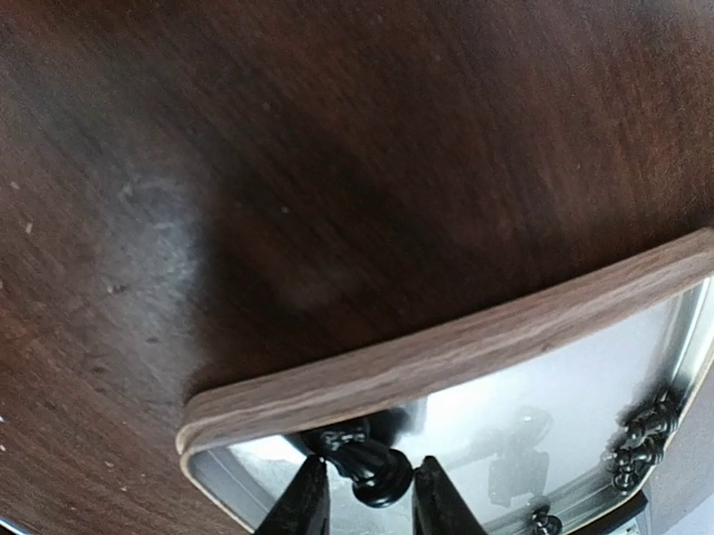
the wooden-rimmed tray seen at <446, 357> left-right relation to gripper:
right
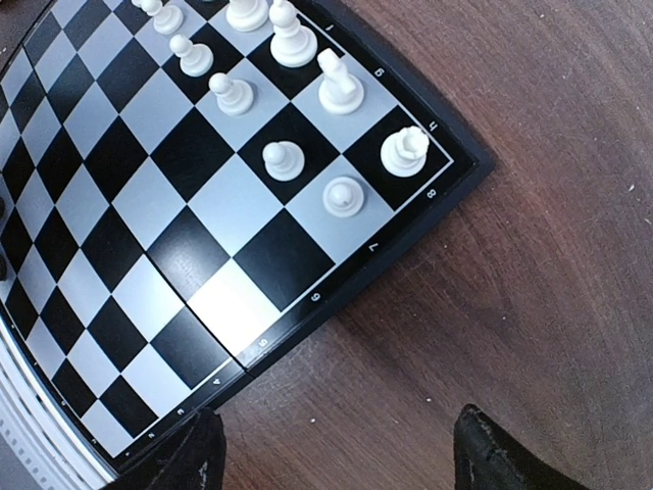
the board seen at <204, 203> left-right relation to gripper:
left
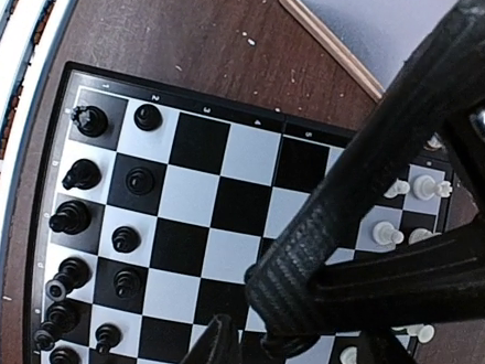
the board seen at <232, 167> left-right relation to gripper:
left
